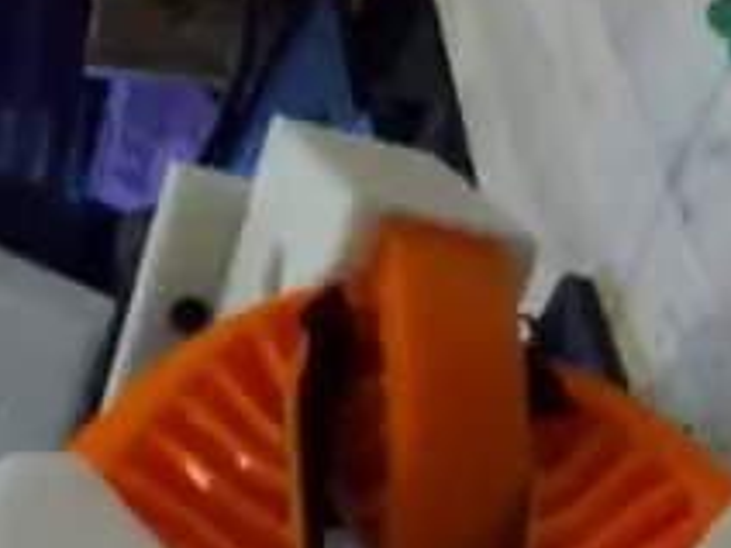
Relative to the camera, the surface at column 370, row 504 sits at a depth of 170 mm.
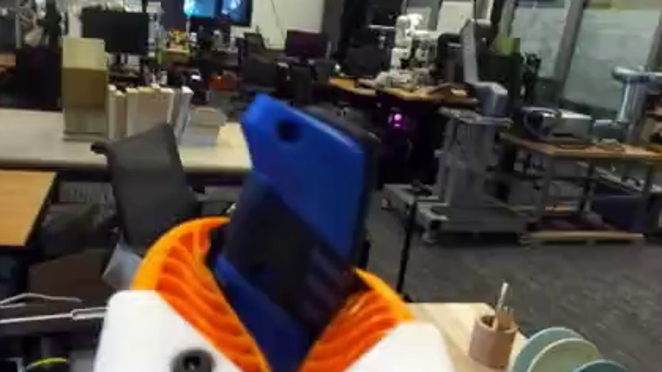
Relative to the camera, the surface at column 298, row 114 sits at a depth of 167 mm.
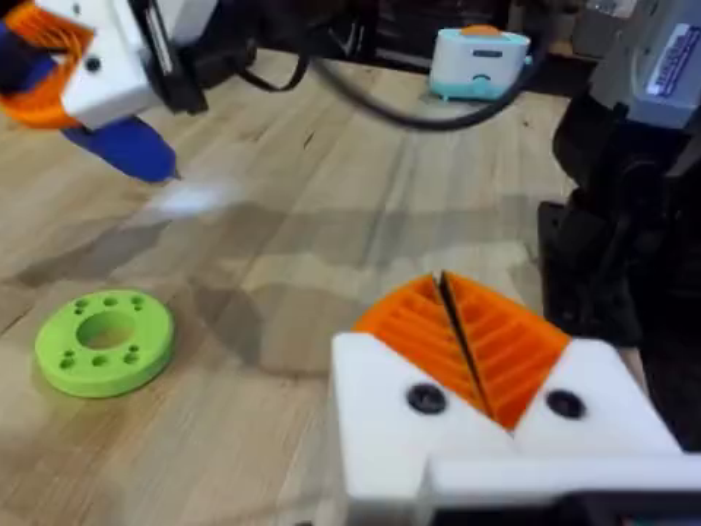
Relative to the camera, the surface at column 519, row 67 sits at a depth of 791 mm.
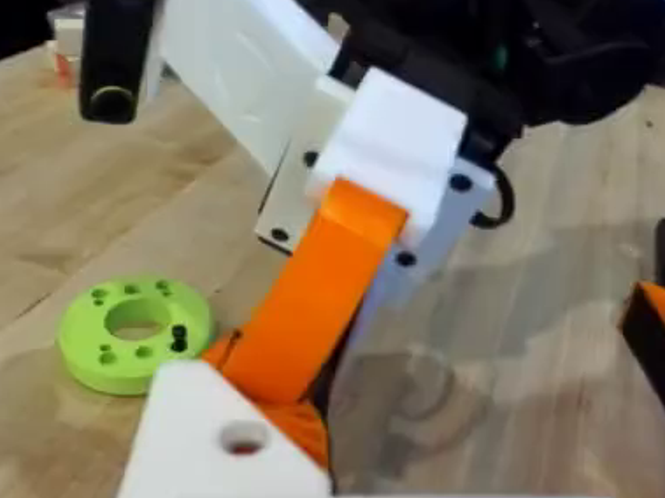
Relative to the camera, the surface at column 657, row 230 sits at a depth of 550 mm.
